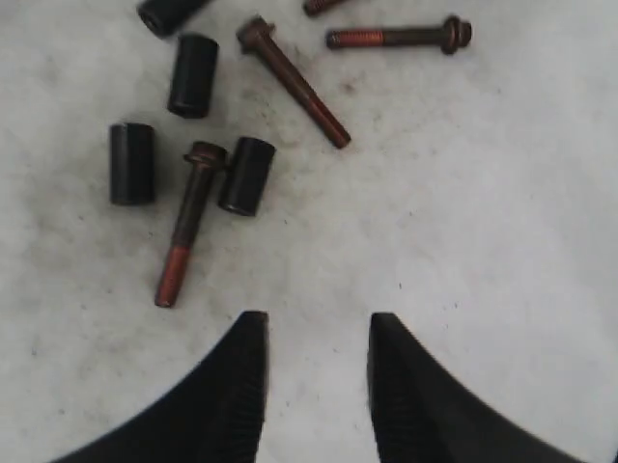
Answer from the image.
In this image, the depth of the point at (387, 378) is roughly 97 millimeters.
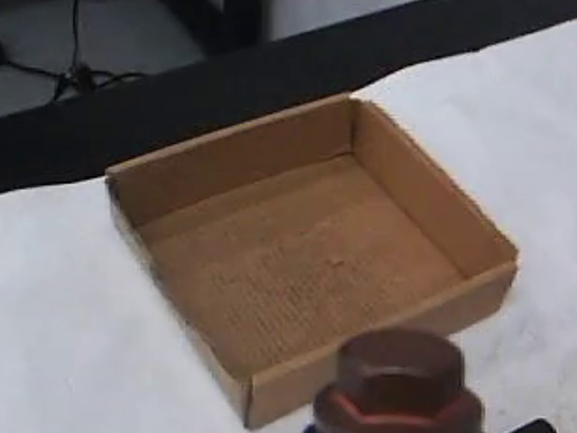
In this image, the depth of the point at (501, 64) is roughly 636 millimeters.
